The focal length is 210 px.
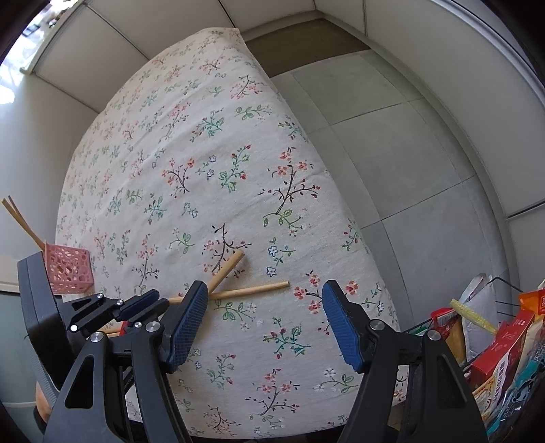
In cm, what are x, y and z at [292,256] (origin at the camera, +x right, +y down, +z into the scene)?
(2.3, 2.3, 18.1)

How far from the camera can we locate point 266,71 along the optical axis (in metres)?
0.640

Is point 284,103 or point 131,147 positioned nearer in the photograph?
point 284,103

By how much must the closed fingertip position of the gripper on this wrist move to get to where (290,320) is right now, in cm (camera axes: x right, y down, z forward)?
(2.0, 4.4, 4.5)

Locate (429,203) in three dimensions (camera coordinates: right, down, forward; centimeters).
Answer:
(41.7, -6.8, 41.2)

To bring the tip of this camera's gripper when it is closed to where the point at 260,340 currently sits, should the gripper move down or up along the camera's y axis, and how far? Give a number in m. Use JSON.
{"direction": "down", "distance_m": 0.068}

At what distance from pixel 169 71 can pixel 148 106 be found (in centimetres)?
9.7

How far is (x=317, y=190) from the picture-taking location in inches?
7.26

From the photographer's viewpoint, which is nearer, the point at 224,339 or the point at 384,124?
the point at 224,339

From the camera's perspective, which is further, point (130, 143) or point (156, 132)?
point (130, 143)

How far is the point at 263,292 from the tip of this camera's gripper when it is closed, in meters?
0.060

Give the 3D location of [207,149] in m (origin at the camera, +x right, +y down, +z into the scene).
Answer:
(-0.070, -0.096, 0.229)

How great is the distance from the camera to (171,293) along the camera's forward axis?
0.217 metres

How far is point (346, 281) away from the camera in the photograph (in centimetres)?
16.3

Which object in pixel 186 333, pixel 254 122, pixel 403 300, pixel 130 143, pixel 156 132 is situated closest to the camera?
pixel 186 333

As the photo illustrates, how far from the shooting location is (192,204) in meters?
0.224

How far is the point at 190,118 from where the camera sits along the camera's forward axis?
0.828 ft

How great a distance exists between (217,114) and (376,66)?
27.57 inches

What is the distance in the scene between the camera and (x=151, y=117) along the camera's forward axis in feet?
0.961

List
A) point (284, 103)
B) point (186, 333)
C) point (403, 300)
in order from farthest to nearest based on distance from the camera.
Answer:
point (403, 300), point (284, 103), point (186, 333)

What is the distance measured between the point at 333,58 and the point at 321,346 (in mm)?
879

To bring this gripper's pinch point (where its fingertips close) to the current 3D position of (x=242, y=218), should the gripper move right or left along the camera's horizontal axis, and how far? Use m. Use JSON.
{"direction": "left", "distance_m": 0.025}

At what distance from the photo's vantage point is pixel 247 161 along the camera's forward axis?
0.686ft

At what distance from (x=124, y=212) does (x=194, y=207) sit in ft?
0.475

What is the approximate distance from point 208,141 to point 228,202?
0.087 meters

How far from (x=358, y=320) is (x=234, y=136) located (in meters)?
0.217

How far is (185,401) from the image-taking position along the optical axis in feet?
0.626
